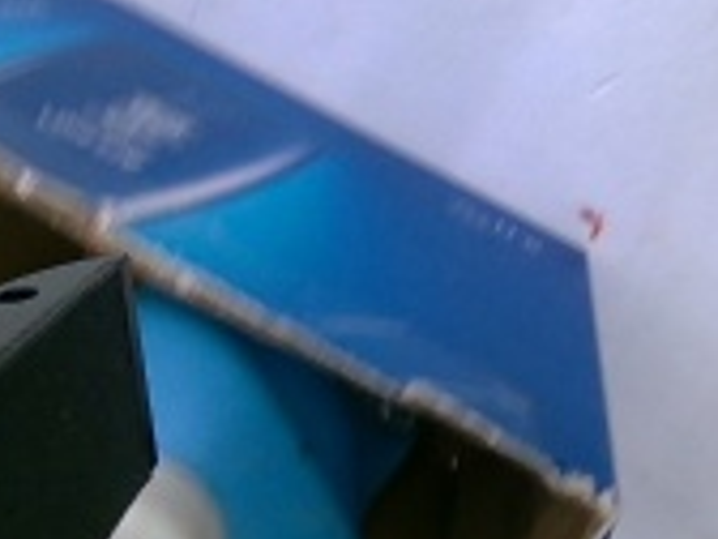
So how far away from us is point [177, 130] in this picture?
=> 22.7 cm
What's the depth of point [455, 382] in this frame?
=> 17.4 cm
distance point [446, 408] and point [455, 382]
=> 1.0 cm
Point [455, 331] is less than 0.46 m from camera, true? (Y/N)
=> Y
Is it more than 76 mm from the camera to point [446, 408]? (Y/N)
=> Y
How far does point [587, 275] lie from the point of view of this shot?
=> 29.3 cm
